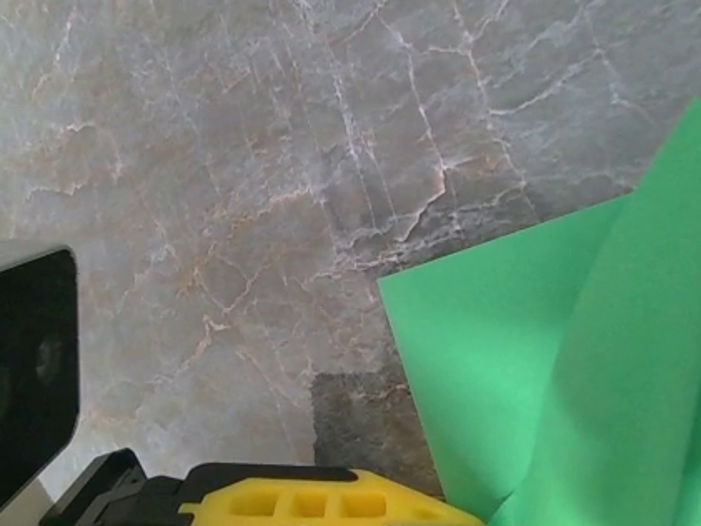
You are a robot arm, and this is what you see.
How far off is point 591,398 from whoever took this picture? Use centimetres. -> 10.2 cm
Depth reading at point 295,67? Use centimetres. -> 15.5 cm
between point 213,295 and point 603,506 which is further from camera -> Point 213,295
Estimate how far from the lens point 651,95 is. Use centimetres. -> 9.7 cm
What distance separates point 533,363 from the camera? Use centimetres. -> 11.8 cm
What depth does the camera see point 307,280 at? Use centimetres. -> 16.6 cm
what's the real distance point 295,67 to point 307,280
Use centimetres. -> 5.1 cm
